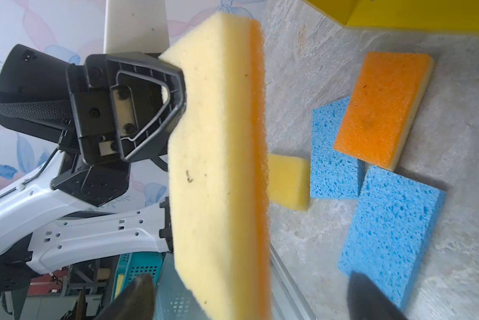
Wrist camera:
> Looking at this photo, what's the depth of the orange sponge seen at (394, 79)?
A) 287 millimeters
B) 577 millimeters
A
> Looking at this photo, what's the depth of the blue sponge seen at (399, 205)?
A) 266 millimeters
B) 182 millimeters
A
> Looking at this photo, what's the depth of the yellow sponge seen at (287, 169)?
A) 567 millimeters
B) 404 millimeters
B
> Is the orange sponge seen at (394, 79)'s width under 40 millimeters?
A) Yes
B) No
B
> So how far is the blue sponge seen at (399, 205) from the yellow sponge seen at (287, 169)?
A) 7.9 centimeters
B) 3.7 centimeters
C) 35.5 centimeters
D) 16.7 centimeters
D
